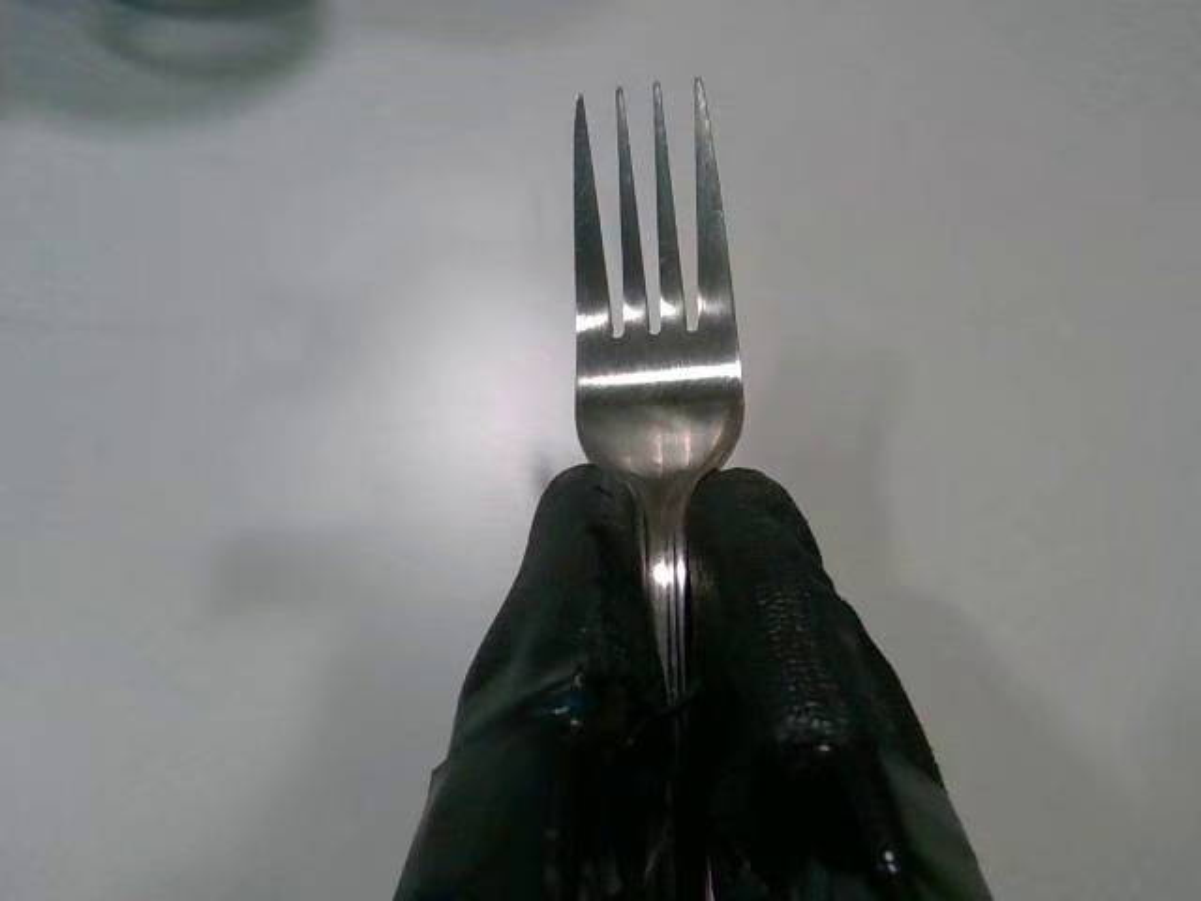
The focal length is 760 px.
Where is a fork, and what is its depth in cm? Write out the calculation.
Pixel: (657, 389)
Edges: (576, 391), (741, 389)
Size in pixels = √((741 - 576)² + (391 - 389)²) = 165 px
Physical size ≈ 2.3 cm
Distance = focal length × physical size / size in pixels = 760 × 2.3 / 165 = 10.6 cm
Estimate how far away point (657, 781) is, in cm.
6.8
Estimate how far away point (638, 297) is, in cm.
11.2
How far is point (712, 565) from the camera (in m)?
0.08
